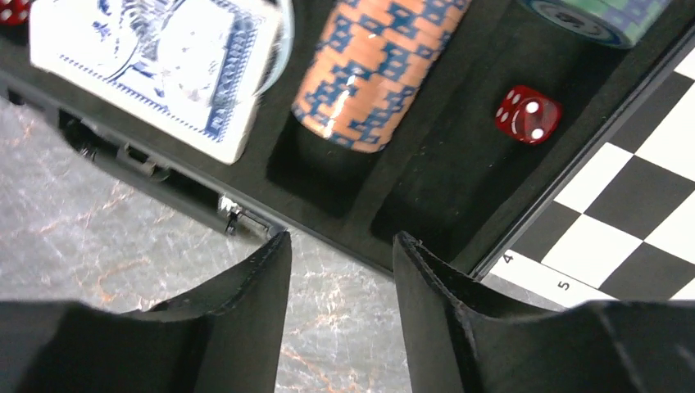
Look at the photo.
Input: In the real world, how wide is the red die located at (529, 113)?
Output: 0.022m
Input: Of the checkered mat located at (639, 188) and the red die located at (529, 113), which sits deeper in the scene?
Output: The checkered mat
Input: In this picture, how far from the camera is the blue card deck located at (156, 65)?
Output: 0.135m
